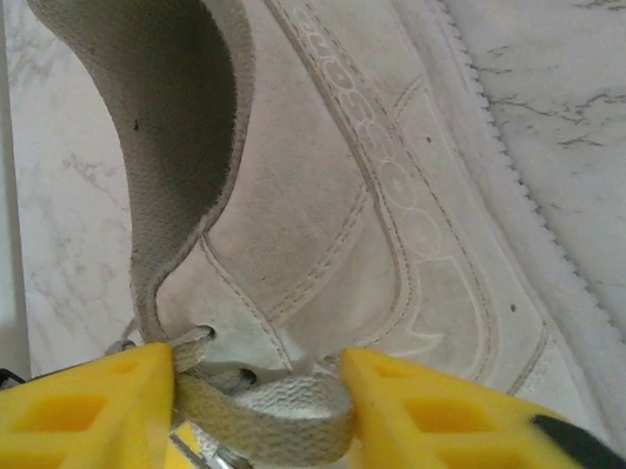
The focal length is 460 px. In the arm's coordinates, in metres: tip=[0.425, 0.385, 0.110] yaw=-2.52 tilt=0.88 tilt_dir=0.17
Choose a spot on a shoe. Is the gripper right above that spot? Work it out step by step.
Shoe: at (411, 269)
Spot straight below the gripper: (261, 367)
Offset right in the image ~ 0.016 m
Offset up in the image ~ 0.018 m
Image right, in the arm's axes = (cos(yaw), sin(yaw)) = (cos(-2.52), sin(-2.52)) = (-0.813, -0.582)
Image up, in the arm's axes = (-sin(yaw), cos(yaw)) = (0.582, -0.813)
Move = offset right * image right + offset up * image up = 0.016 * (-0.813, -0.582) + 0.018 * (0.582, -0.813) = (-0.003, -0.024) m
Goal = tip + move = (0.425, 0.385) + (-0.003, -0.024) = (0.422, 0.361) m
Distance to move = sqrt((-0.003)**2 + (-0.024)**2) = 0.024 m
Lined up (within 0.02 m)? 0.024 >= 0.02, so no
